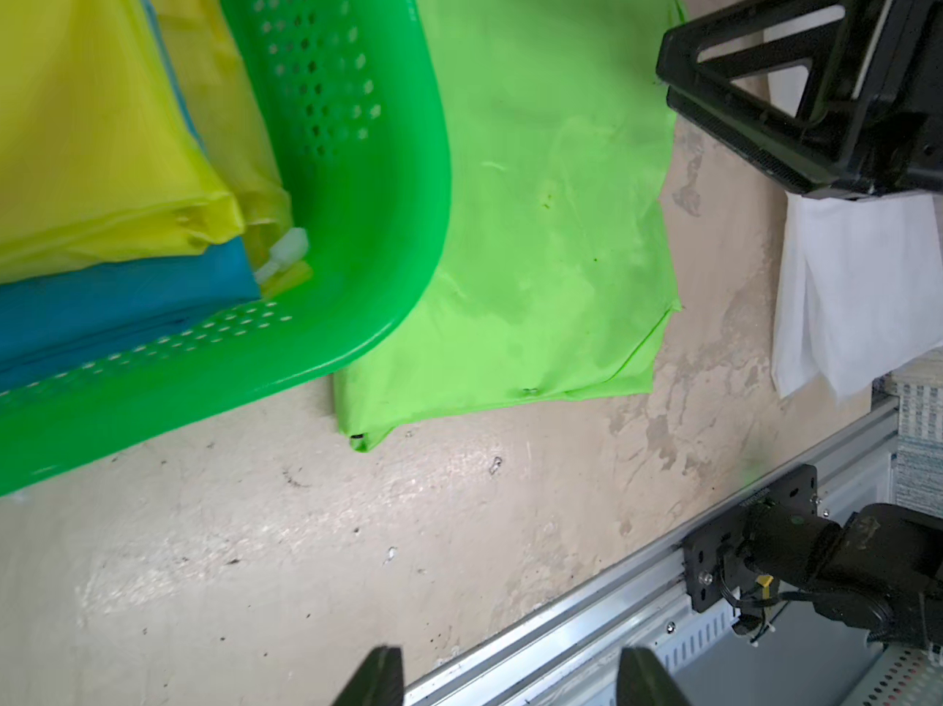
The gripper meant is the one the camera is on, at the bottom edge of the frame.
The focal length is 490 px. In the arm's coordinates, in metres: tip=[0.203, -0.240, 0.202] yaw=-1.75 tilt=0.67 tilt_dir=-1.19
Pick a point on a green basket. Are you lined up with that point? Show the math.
Green basket: pixel (330, 39)
Spot straight below the gripper: (318, 459)
Error right in the image ≈ -0.001 m
Error up in the image ≈ 0.156 m
Image right, in the arm's axes = (cos(yaw), sin(yaw)) = (cos(-1.75), sin(-1.75)) = (-0.178, -0.984)
Image up, in the arm's axes = (-sin(yaw), cos(yaw)) = (0.984, -0.178)
Move = error right × image right + error up × image up = -0.001 × (-0.178, -0.984) + 0.156 × (0.984, -0.178) = (0.154, -0.027) m
Goal = tip + move = (0.203, -0.240) + (0.154, -0.027) = (0.357, -0.267) m
Length of the move = √(0.154² + (-0.027)²) = 0.156 m
Lined up (within 0.02 m)? 0.156 ≥ 0.02, so no
